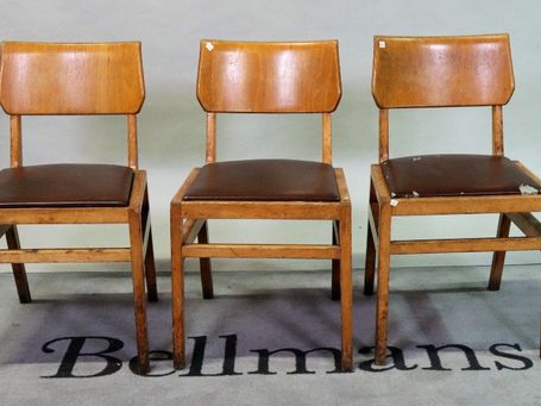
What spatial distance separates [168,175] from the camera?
4.23 meters

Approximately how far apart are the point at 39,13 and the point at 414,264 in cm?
168

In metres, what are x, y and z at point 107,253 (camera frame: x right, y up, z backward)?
(-0.42, -0.13, -2.80)

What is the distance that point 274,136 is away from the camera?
4.21 meters

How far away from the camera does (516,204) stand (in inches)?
112

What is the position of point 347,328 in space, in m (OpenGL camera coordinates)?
(0.20, -0.33, -2.84)

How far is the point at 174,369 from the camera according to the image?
9.43 feet

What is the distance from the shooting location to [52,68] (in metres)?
3.18

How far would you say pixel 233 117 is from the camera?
4.22 m

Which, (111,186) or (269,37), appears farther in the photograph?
(269,37)

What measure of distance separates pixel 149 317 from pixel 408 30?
155 centimetres

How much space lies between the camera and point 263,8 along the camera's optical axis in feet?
13.2

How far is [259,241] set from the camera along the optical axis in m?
4.03

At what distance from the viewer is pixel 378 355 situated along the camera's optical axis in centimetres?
288

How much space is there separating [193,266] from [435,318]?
3.03ft

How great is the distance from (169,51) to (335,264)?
1.19 meters

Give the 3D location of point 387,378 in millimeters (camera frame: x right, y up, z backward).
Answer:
(302, -453, -2801)

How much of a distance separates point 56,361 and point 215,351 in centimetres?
43

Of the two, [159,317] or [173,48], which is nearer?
[159,317]

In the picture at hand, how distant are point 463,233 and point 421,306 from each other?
31.0 inches

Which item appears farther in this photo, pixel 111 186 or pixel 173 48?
pixel 173 48
